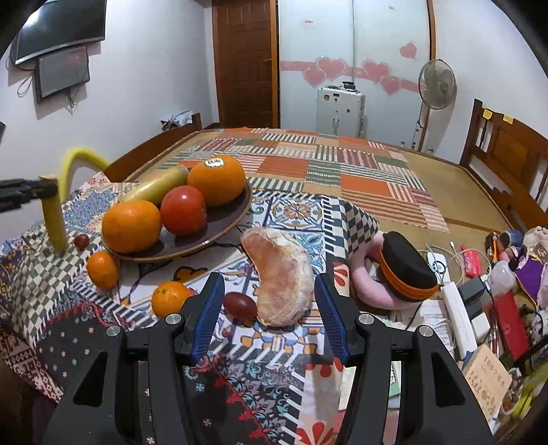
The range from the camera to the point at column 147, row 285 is 170 millimetres.
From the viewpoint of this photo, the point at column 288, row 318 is 136 millimetres away.
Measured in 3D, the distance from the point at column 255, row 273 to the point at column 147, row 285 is 103 millimetres.
